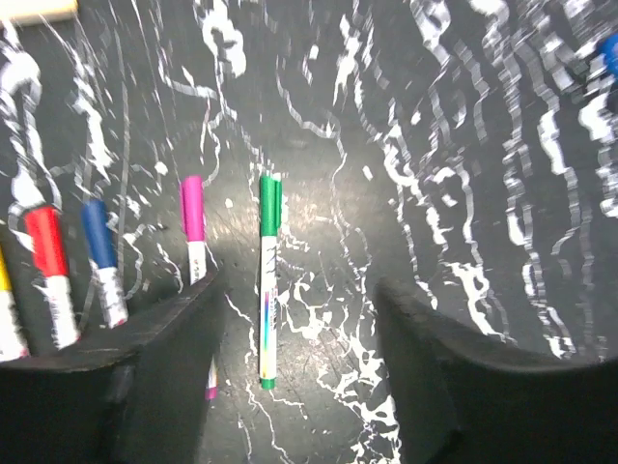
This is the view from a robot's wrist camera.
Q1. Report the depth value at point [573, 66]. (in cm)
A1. Estimated at 32.2 centimeters.

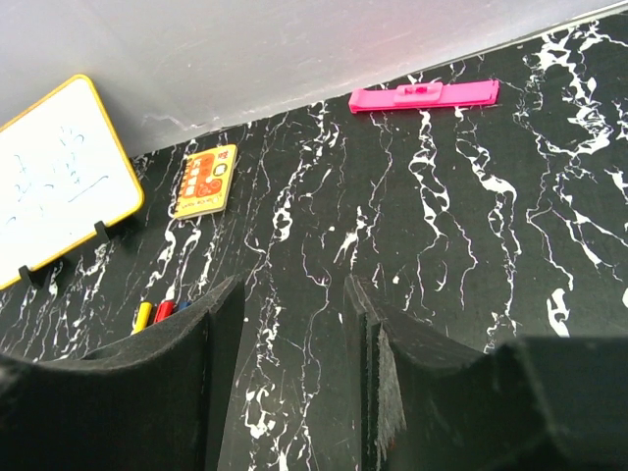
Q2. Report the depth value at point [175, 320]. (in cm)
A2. Estimated at 9.5 centimeters.

